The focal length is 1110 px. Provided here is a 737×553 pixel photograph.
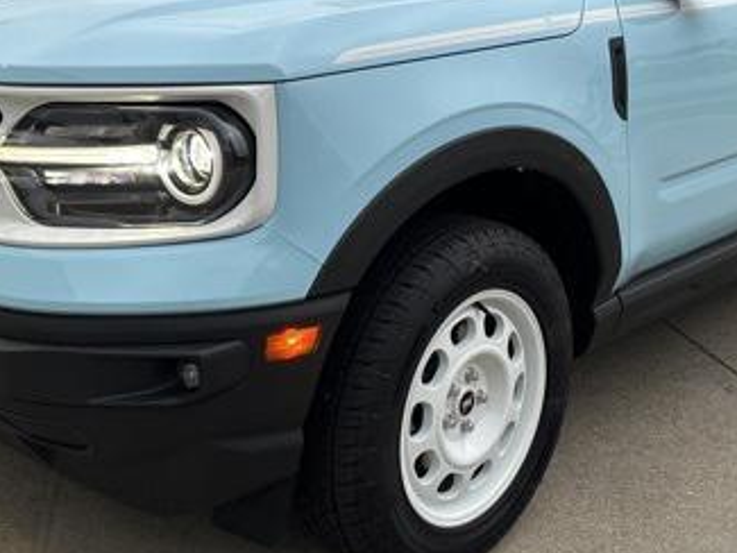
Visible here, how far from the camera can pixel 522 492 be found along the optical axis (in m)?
2.83

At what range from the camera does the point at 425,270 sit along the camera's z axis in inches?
93.1

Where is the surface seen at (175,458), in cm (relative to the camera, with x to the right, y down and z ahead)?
(-36, 34, 210)

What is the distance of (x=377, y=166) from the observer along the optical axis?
2181mm

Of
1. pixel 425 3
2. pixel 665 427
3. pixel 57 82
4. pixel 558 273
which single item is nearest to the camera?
pixel 57 82

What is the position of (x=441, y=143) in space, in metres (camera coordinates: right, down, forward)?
(0.15, -0.28, 2.31)

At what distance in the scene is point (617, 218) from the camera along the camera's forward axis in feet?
9.45

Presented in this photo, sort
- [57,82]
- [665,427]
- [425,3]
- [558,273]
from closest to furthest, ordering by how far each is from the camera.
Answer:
[57,82]
[425,3]
[558,273]
[665,427]

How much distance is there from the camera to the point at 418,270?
2.36 metres

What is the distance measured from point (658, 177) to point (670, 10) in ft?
1.49

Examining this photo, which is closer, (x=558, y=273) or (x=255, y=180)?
(x=255, y=180)

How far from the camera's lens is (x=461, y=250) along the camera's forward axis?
2443 mm

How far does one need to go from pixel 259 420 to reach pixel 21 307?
49cm

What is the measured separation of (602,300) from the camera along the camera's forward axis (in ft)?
9.68

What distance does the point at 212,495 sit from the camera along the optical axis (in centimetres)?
216

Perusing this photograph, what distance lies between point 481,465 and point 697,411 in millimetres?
1123

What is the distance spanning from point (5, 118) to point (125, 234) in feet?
1.08

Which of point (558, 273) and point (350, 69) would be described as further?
point (558, 273)

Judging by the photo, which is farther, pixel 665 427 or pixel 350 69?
pixel 665 427

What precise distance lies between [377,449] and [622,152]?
1.06 meters

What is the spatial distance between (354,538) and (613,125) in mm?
1196

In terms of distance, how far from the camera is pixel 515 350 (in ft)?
9.09

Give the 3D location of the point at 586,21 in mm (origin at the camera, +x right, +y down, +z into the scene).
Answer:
(536, -627, 2694)
